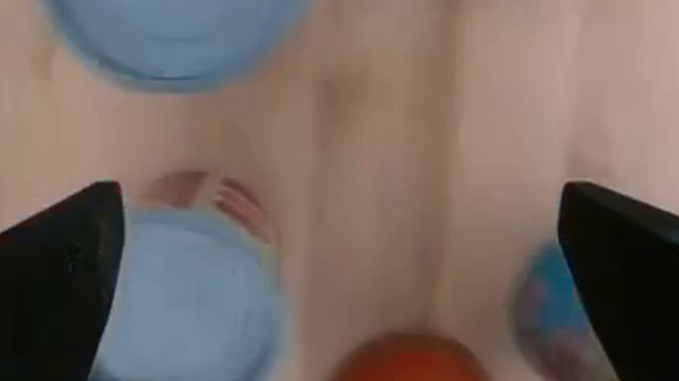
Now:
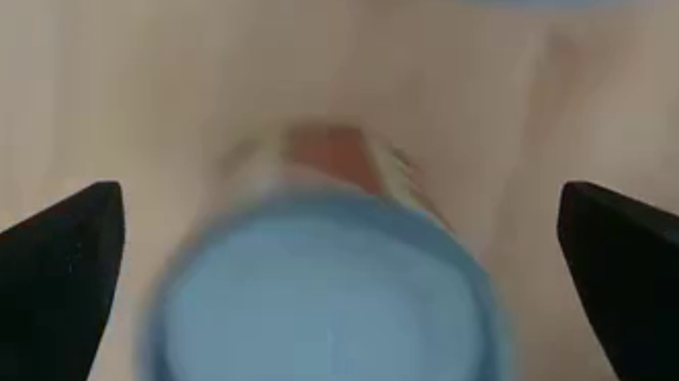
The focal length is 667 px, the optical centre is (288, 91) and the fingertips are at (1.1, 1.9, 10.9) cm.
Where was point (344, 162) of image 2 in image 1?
[178, 193]
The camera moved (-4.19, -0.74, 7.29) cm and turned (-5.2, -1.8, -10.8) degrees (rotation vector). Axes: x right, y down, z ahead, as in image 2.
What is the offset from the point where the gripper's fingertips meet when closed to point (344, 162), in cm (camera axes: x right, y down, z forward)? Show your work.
Match in image 1: (178, 193)
Lens distortion: small
Without the rotation = (178, 193) rotated by (5.2, 1.8, 10.8) degrees = (189, 112)
Shift in x = 189 - 344 = -155 px
Pixels from centre = 189 - 288 = -99 px
Depth = (focal length * move right - pixels from centre * move ahead) / shift = (667 * (-4.19) - (-99) * 7.29) / (-155) = (-2794.73 - (-721.71)) / (-155) = -2073.02 / (-155) = 13.4 cm
Right of the camera = (x - centre x) * depth / focal length = (344 - 288) * 13.4 / 667 = 1.1 cm
Down from the camera = (y - centre y) * depth / focal length = (162 - 91) * 13.4 / 667 = 1.4 cm
From the fingertips = (right, down, depth) - fingertips = (1.1, 1.4, 13.4) - (1.1, 1.9, 10.9) = (0.0, -0.5, 2.5) cm
Between the fingers? no
